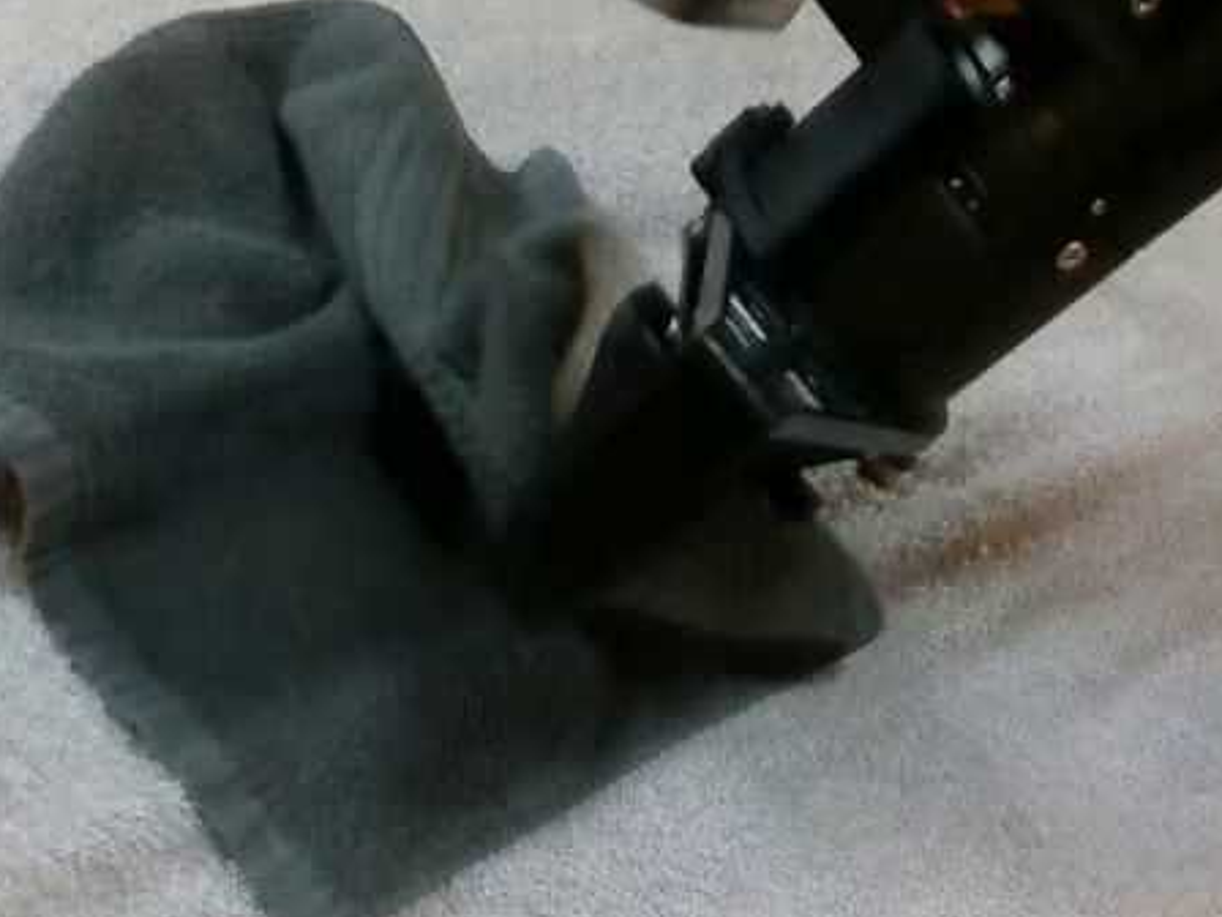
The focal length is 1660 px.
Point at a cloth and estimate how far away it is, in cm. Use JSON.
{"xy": [255, 320], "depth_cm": 42.0}
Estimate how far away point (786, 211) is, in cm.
30.2
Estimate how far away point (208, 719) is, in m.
0.376
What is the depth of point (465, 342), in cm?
39.2
